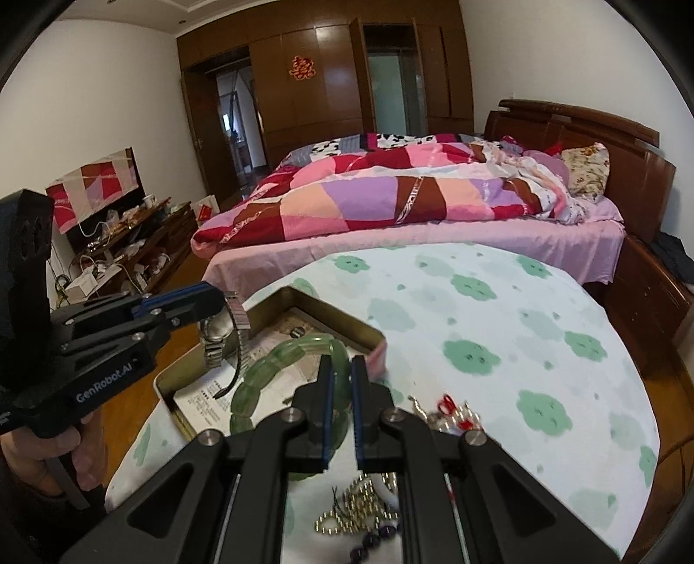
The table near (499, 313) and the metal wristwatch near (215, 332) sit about 0.316 m from each other.
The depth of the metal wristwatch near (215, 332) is 0.176 m.
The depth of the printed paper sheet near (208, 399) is 0.242 m.
